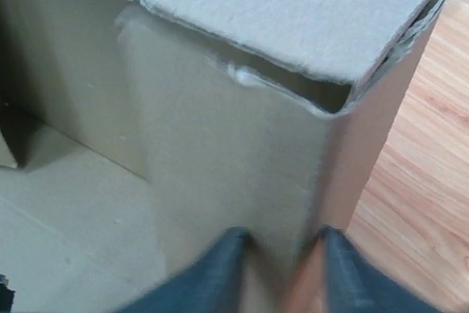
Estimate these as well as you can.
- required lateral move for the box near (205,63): left
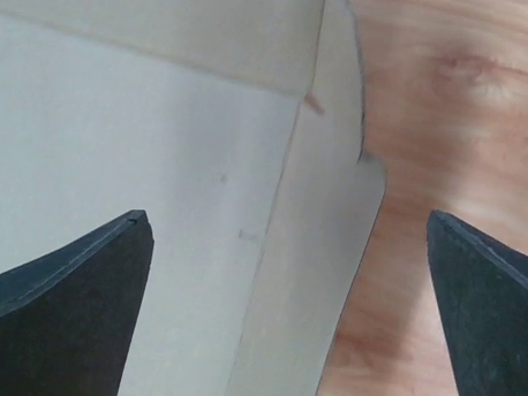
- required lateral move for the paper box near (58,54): left
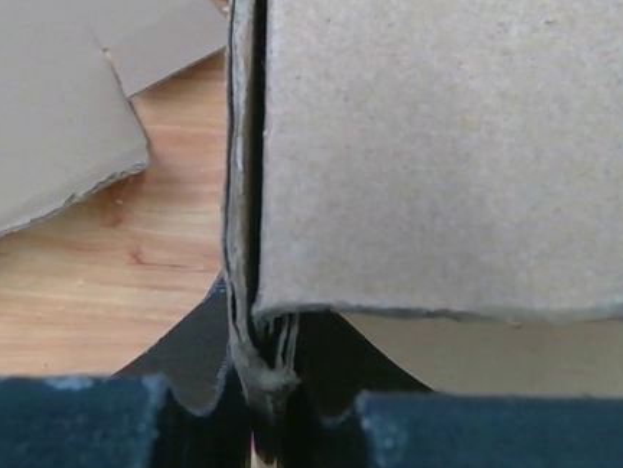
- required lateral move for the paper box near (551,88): right
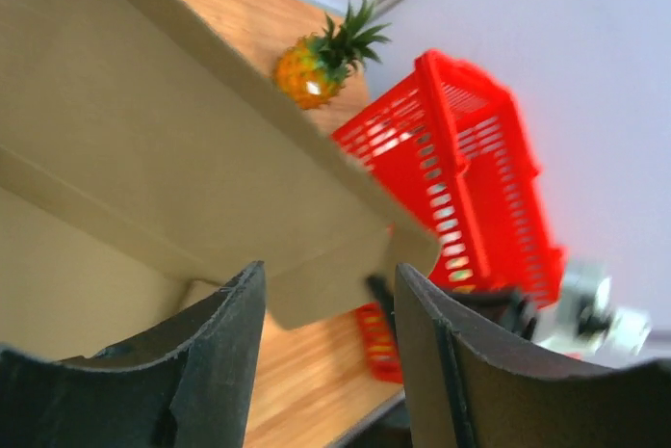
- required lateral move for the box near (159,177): left
